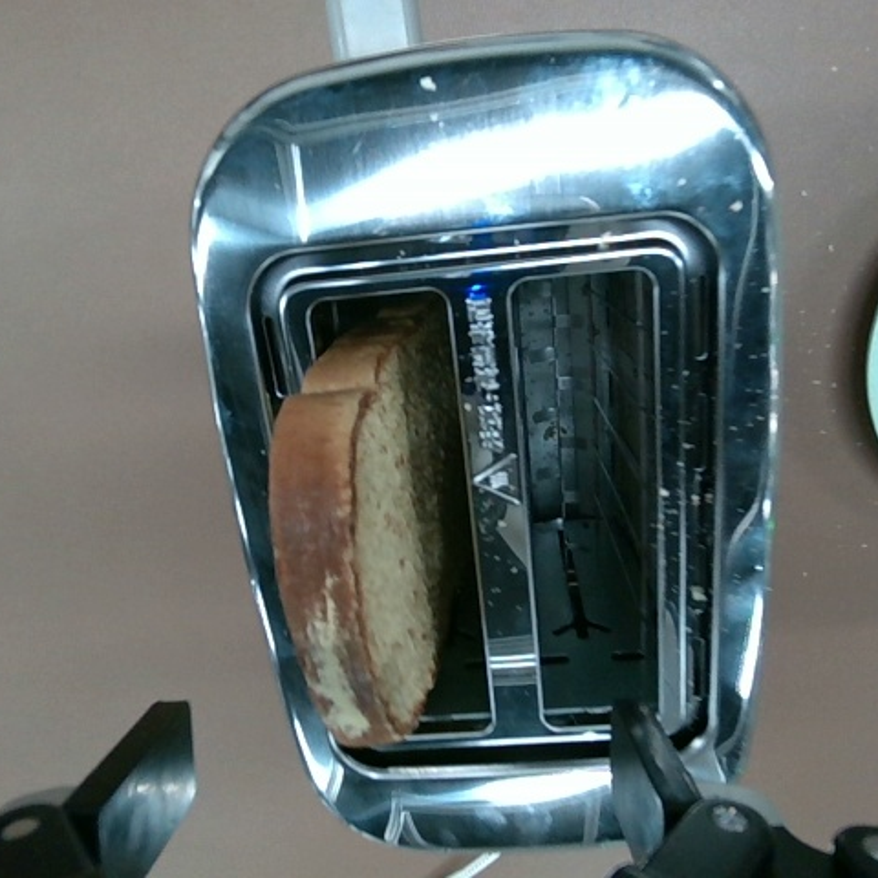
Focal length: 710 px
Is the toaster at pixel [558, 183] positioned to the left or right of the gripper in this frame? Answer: right
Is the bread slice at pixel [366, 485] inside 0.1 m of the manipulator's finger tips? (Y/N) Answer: Y
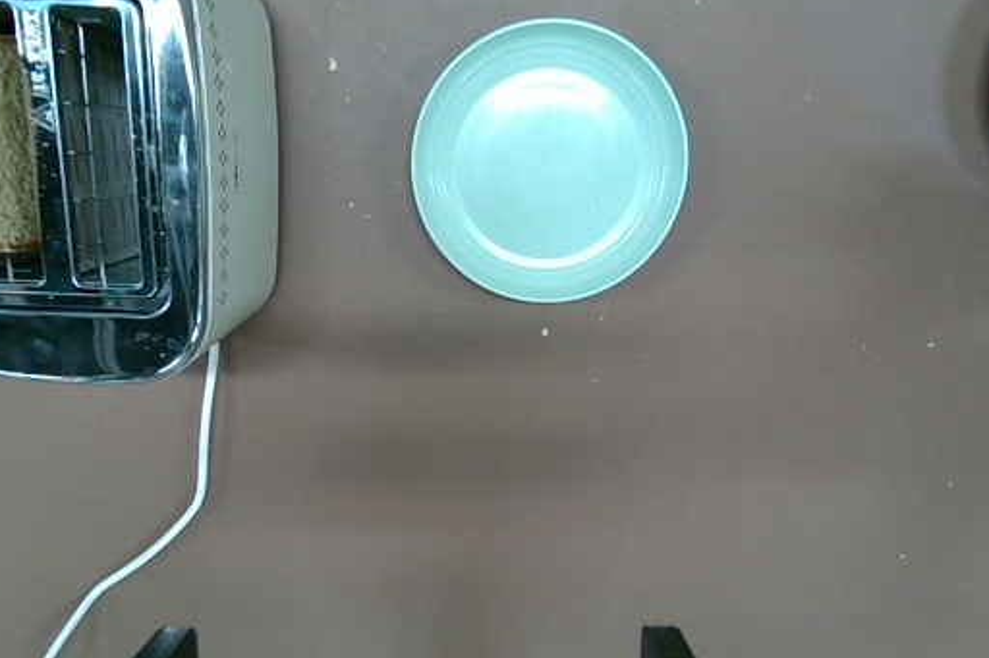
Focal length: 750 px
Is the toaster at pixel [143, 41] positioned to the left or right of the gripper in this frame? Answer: left
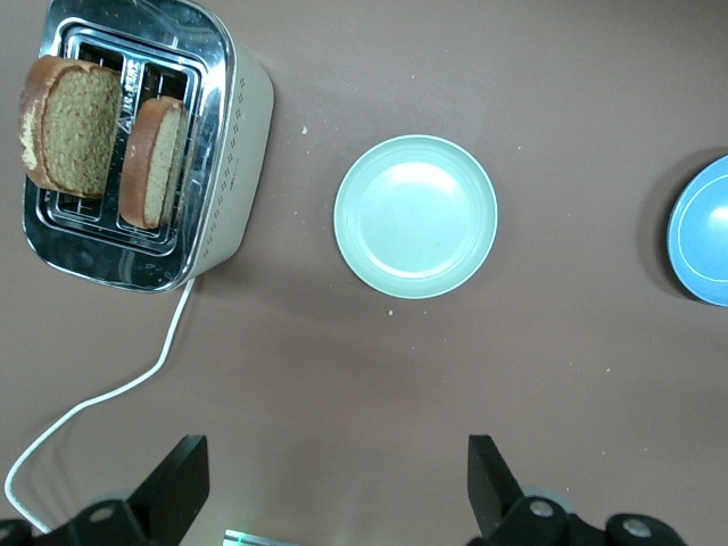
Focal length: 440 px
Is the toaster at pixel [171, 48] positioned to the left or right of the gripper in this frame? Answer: left
